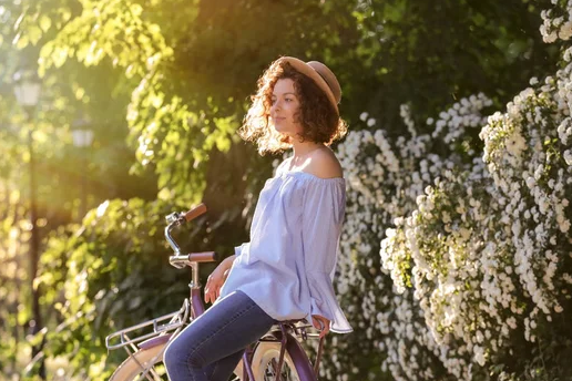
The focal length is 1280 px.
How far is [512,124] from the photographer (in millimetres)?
7212

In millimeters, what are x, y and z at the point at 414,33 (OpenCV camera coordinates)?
(981, -1202, 9838)

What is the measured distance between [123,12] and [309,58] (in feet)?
5.35

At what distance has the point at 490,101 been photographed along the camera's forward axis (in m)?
9.09

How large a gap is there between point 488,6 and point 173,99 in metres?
2.60

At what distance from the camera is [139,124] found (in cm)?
1078

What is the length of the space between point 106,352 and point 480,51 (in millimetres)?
3886

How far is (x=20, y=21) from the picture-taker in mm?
10430

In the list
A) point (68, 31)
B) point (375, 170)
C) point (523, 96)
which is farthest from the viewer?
point (68, 31)

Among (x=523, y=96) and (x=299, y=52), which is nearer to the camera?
(x=523, y=96)

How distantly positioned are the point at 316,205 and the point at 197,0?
19.8ft

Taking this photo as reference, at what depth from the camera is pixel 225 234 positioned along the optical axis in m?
10.5

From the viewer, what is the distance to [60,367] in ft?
66.8

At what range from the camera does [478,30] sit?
10.1 metres

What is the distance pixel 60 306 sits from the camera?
10724 millimetres

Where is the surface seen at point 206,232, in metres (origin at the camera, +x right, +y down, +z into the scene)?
(-0.65, 0.34, 10.44)

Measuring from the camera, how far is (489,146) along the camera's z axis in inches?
285

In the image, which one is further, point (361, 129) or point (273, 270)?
point (361, 129)

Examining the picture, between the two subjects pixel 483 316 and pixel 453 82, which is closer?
pixel 483 316

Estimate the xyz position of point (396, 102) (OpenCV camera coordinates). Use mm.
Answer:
(808, -646, 9407)

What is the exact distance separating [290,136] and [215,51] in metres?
4.81

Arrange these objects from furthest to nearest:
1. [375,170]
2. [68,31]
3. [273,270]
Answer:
[68,31] → [375,170] → [273,270]

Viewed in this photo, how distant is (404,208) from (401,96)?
39.2 inches
